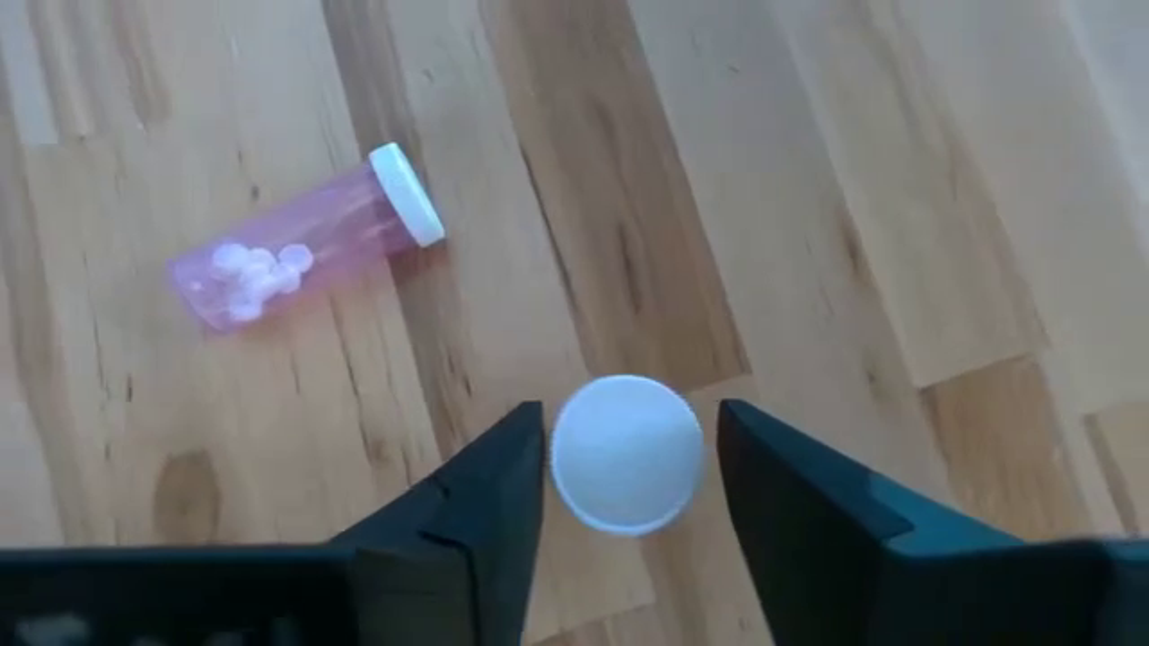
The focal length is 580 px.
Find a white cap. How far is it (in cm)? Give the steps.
Pixel: (629, 431)
Edges: (622, 533), (632, 376)
Apparent span = √((632 - 622)² + (533 - 376)²) = 157 px
True span ≈ 2.6 cm
Depth = focal length × true span / apparent span = 580 × 2.6 / 157 = 9.6 cm
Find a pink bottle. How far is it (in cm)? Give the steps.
Pixel: (365, 216)
Edges: (189, 304), (423, 187)
Apparent span = √((423 - 189)² + (304 - 187)²) = 262 px
True span ≈ 7.1 cm
Depth = focal length × true span / apparent span = 580 × 7.1 / 262 = 15.7 cm
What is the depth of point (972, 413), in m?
0.166
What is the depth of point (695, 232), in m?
0.168
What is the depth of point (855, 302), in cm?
16.8
